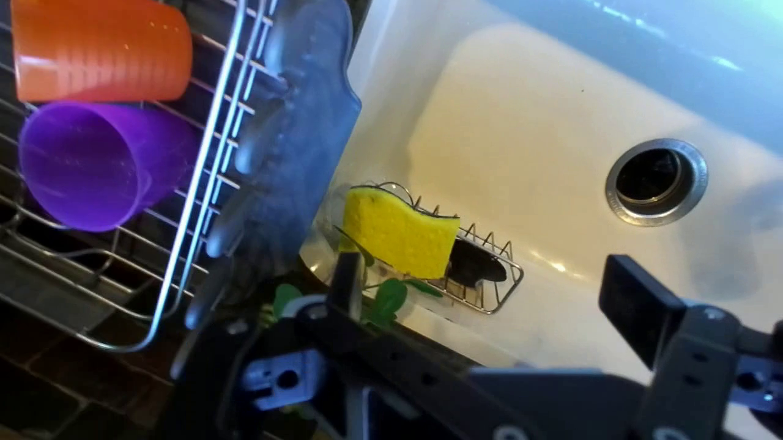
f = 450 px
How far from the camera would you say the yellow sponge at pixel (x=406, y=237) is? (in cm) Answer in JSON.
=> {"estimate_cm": 45}
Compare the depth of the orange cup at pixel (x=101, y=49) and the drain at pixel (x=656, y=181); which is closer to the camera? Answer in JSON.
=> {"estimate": "orange cup"}
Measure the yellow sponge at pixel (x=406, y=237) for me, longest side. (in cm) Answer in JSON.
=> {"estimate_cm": 11}
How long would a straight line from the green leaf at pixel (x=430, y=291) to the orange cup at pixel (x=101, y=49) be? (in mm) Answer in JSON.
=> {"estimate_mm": 354}
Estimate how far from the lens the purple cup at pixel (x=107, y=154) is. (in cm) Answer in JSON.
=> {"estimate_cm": 30}
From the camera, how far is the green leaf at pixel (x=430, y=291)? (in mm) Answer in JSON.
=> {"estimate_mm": 486}
